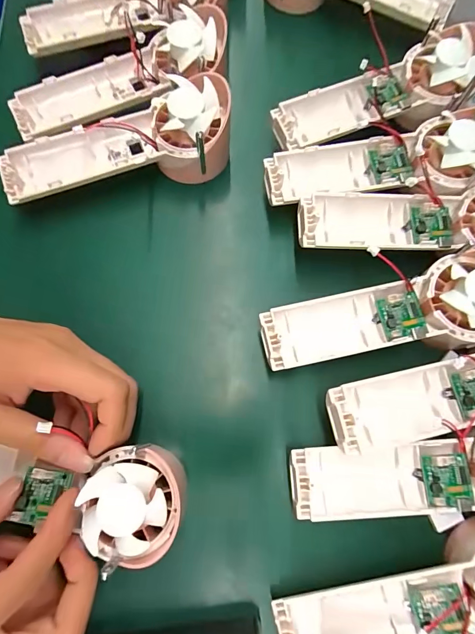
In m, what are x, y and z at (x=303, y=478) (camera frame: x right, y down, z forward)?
(0.041, 0.101, 0.209)

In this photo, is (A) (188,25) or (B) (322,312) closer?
(B) (322,312)

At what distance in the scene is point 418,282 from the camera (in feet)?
0.811

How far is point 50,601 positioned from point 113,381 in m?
0.132

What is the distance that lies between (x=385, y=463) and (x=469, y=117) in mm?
259

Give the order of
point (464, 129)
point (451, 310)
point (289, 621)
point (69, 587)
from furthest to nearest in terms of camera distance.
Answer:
point (464, 129) > point (451, 310) > point (289, 621) > point (69, 587)

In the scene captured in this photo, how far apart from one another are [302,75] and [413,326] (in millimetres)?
307

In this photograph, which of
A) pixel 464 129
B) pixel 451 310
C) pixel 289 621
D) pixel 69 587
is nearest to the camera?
pixel 69 587

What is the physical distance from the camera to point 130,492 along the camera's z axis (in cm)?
18.5

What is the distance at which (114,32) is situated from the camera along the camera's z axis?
30.7 cm

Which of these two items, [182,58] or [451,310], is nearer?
[451,310]

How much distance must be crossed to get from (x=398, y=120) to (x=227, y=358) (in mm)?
250

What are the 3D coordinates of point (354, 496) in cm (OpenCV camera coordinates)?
(7.5, 11.6, 21.5)

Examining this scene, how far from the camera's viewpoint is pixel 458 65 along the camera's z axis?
284 mm

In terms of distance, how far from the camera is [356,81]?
298 mm

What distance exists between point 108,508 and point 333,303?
0.188 metres

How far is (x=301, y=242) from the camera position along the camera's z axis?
25.4 centimetres

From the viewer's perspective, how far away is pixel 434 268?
9.71 inches

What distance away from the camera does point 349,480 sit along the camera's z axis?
0.217m

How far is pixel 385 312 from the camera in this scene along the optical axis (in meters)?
0.239

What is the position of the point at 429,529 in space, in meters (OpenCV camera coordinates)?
(0.129, 0.144, 0.223)

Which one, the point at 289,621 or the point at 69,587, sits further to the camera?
the point at 289,621

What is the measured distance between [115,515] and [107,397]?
64 mm
